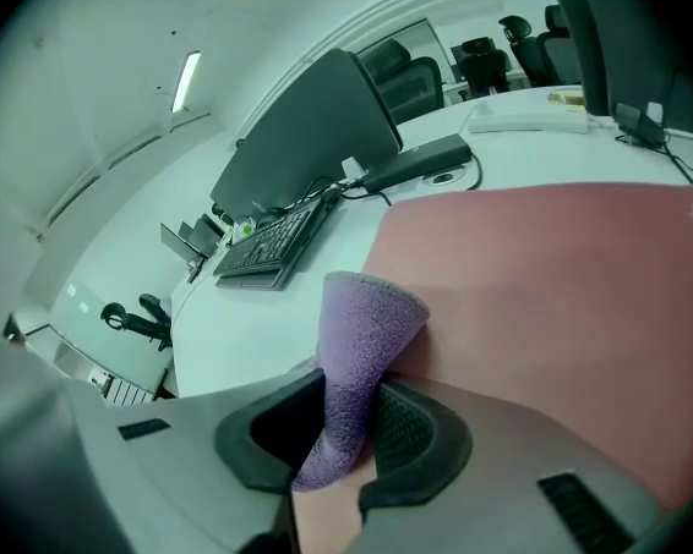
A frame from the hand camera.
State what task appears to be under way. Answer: The gripper seems to be picking up or moving a purple cloth at the desk.
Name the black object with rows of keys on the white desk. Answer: A computer keyboard.
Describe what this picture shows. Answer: A gripper holds a fuzzy purple cloth by a pink mat on a white office desk, with a keyboard, monitors and black office chairs in view.
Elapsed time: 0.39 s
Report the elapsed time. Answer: The elapsed time is 0.39 s.
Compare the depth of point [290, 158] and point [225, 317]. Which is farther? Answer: Point [290, 158] is further.
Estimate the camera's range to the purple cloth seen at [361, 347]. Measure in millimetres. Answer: It's 83 mm away.
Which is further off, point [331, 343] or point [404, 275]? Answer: Point [404, 275] is farther.
